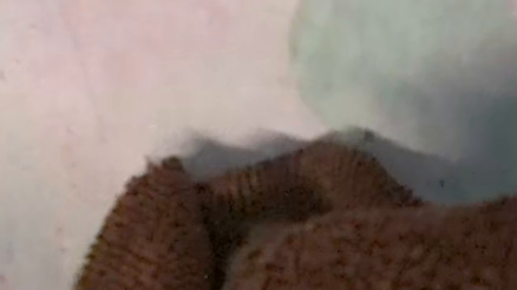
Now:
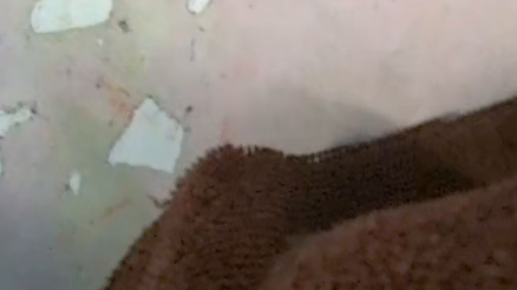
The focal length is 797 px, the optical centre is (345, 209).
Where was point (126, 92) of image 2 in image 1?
out of view
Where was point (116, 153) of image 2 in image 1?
out of view
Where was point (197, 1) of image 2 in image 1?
out of view
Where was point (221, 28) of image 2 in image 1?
out of view
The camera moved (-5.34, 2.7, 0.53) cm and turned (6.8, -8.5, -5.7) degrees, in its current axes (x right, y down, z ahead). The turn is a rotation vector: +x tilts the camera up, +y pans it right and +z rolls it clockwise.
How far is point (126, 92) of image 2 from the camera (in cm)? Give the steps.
Same point in image 1: out of view, so can't triangulate
Estimated depth ≈ 15.3 cm
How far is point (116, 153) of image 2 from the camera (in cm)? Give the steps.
Same point in image 1: out of view, so can't triangulate
Estimated depth ≈ 15.3 cm
